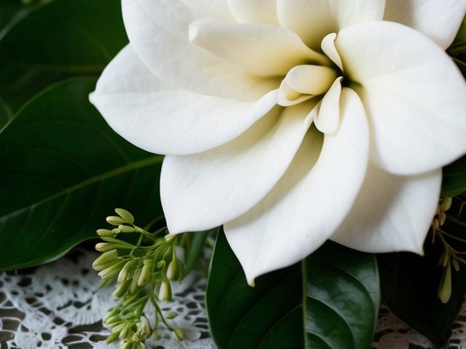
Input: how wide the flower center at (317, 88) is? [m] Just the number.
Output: 0.017
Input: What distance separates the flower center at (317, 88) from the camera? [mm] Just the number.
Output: 448
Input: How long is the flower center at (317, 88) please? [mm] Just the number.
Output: 25
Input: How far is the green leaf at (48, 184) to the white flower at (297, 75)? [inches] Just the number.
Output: 3.4
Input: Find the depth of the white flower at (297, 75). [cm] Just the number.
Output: 44.3
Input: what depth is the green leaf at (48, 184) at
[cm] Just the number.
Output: 47.8
